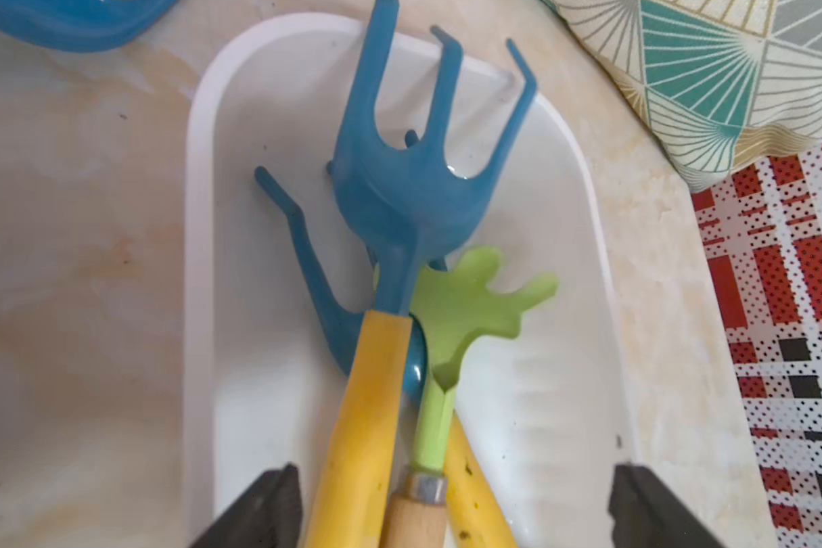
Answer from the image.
How would the gripper need to translate, in its own coordinates, for its tips to touch the yellow handle near [345, 524]?
A) 35 millimetres to the right, then 56 millimetres up, then 29 millimetres forward B) 35 millimetres to the left, then 56 millimetres down, then 29 millimetres forward C) 35 millimetres to the left, then 56 millimetres up, then 29 millimetres forward D) 35 millimetres to the right, then 56 millimetres down, then 29 millimetres forward
B) 35 millimetres to the left, then 56 millimetres down, then 29 millimetres forward

